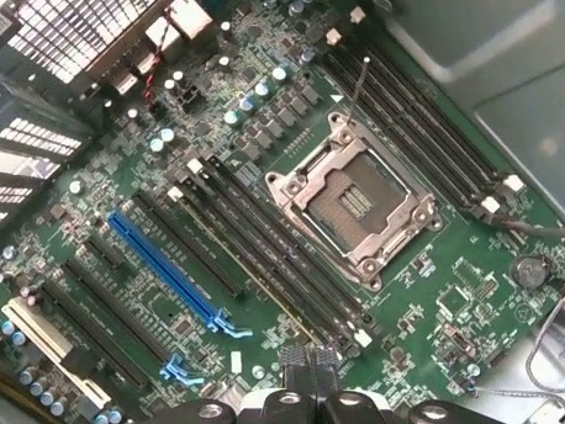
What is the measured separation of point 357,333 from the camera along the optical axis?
306 millimetres

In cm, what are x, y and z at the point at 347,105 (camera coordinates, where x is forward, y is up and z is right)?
(31.8, 7.0, 4.2)

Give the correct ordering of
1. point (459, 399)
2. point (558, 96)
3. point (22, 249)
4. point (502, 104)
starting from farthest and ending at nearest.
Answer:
point (459, 399) → point (22, 249) → point (502, 104) → point (558, 96)

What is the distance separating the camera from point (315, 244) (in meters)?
0.312

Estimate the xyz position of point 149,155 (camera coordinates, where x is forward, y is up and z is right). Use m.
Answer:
(0.311, 0.036, -0.085)

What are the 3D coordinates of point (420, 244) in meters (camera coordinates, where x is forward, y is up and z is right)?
(0.322, -0.022, 0.091)

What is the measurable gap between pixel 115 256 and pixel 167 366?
0.076m

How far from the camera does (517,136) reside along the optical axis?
29.8cm

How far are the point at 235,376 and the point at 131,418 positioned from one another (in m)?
0.069

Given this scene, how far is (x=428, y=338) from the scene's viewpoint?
0.323 meters

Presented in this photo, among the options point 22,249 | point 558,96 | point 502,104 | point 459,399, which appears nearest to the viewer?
point 558,96

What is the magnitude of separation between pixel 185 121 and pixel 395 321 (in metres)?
0.189

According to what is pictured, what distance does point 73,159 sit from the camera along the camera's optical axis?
30.8cm

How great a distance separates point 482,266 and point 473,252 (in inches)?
0.48

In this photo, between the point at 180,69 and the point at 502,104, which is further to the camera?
the point at 180,69

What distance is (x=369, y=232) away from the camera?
317 millimetres

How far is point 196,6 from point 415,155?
164 mm

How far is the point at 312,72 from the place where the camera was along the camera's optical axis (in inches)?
12.46

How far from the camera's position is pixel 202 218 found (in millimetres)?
303

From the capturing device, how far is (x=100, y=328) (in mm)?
310

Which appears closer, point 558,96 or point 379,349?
point 558,96

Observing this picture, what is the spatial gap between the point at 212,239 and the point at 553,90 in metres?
0.209

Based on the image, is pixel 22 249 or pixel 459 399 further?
pixel 459 399
